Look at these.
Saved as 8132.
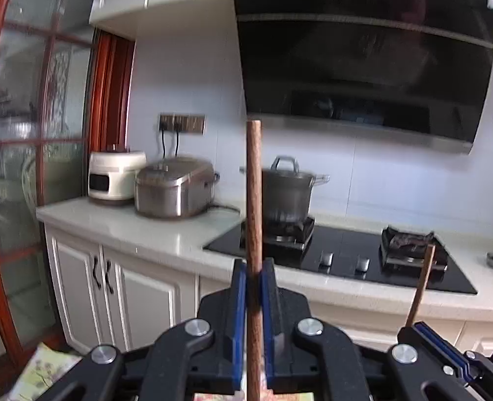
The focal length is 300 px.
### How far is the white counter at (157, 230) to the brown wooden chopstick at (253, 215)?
36.9 inches

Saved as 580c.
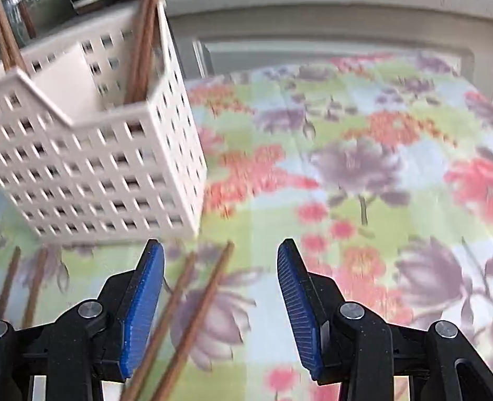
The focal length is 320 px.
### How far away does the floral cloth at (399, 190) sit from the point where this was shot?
8.9 inches

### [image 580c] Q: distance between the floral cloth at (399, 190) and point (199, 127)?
8.5 inches

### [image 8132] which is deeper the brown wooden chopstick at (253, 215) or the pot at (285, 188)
The pot

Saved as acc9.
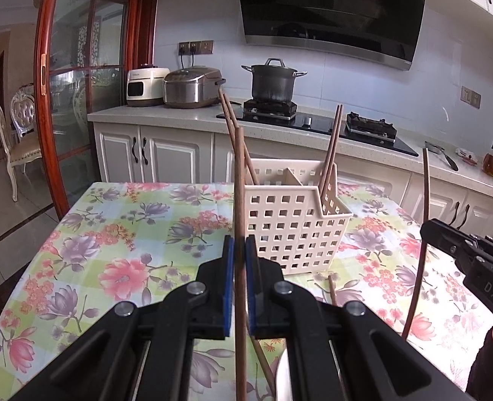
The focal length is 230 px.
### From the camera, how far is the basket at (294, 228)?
10.9 inches

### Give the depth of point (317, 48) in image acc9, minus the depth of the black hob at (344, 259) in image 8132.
5.2 inches

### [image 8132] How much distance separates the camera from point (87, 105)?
54.7 inches

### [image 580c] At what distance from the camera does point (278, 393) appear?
5.7 inches

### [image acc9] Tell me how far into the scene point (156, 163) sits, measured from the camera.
39.6 inches

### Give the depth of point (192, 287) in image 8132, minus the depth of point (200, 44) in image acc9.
-14.6 inches

